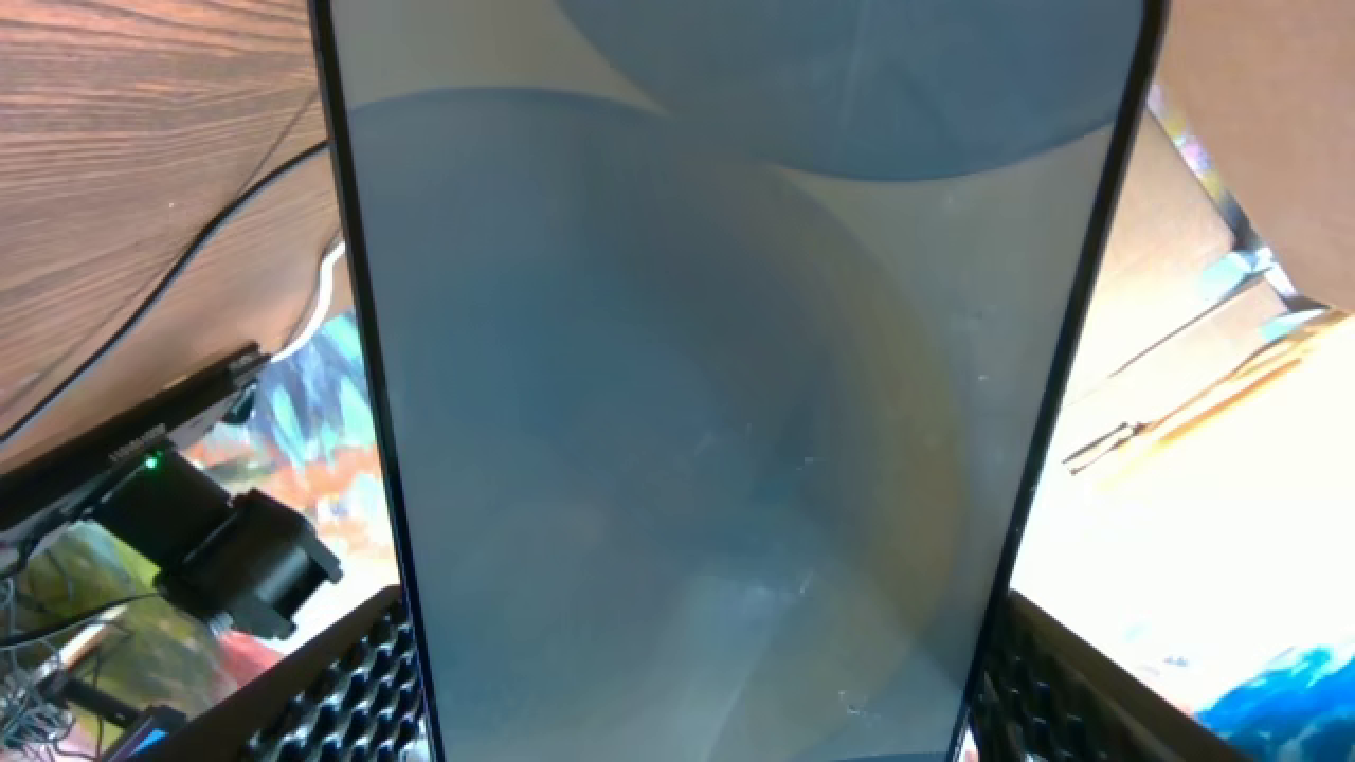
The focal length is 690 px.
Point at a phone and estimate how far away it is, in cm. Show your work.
Pixel: (727, 214)
Edges: (371, 381), (1063, 381)
Apparent span = 1063 − 371 = 692 px
Actual span ≈ 7.1 cm
Distance = focal length × actual span / apparent span = 690 × 7.1 / 692 = 7.1 cm
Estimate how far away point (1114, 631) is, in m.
1.103
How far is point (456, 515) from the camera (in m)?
0.077
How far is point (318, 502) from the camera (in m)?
1.192
